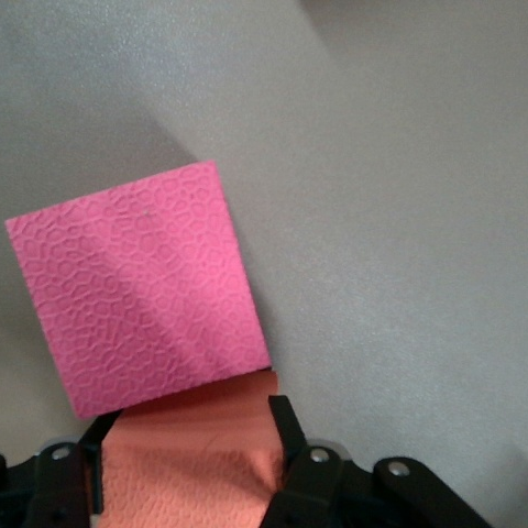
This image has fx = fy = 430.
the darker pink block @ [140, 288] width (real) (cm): 6
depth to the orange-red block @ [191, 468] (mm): 117
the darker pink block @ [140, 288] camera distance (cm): 12
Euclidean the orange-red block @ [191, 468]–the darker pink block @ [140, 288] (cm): 5
